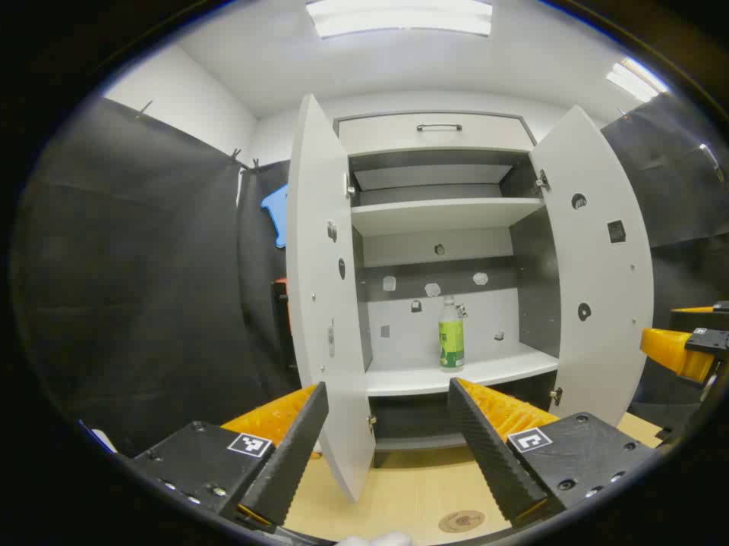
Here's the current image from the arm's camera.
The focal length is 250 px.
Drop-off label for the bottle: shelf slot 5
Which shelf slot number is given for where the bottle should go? The bottle should go in shelf slot 5.
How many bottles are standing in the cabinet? Just one
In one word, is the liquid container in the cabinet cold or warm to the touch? Unknown
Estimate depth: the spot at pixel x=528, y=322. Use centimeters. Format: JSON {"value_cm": 56.5}
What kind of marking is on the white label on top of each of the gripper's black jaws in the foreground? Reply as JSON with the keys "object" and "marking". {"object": "gripper jaw", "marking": "black and white square tag pattern"}
